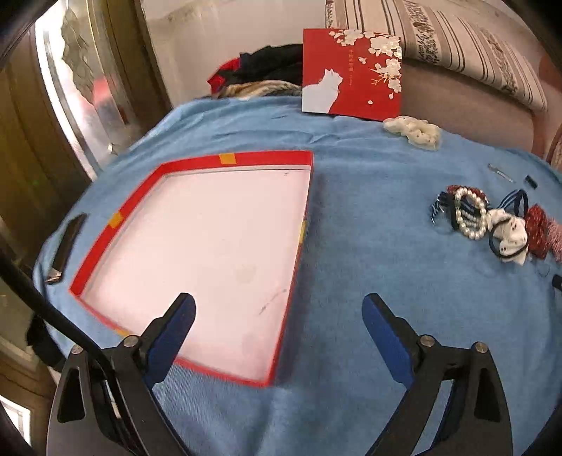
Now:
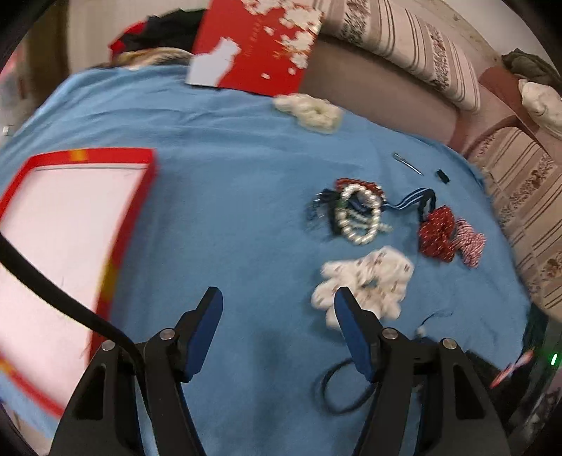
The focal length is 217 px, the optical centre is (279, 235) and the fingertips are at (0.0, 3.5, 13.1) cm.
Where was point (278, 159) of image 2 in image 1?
[398, 171]
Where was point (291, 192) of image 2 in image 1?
[414, 196]
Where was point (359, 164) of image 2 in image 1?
[462, 174]
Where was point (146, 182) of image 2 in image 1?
[310, 182]
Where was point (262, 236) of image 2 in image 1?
[400, 229]
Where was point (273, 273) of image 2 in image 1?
[413, 257]
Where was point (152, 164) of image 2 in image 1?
[312, 167]
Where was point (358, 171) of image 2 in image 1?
[462, 179]
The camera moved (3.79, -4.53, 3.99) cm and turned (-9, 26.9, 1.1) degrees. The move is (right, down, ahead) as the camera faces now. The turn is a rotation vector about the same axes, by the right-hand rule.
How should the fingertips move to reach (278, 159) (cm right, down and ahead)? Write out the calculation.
In image 1: (398, 171)
Lens distortion: too large to triangulate
Estimated depth ≈ 26.0 cm
Right of the camera ≈ -0.2 cm
Down from the camera ≈ -9.4 cm
From the fingertips = (right, down, depth) - fingertips = (-0.2, -9.4, 26.0) - (0.0, 3.5, 13.1) = (-0.2, -12.9, 12.9) cm
Between the fingers? no
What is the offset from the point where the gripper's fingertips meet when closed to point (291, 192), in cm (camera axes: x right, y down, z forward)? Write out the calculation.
In image 1: (414, 196)
Lens distortion: too large to triangulate
Estimated depth ≈ 23.8 cm
Right of the camera = (x - centre x) × depth / focal length = (291 - 279) × 23.8 / 217 = 1.3 cm
Down from the camera = (y - centre y) × depth / focal length = (192 - 235) × 23.8 / 217 = -4.7 cm
From the fingertips = (right, down, depth) - fingertips = (1.3, -4.7, 23.8) - (0.0, 3.5, 13.1) = (1.3, -8.2, 10.7) cm
Between the fingers? no
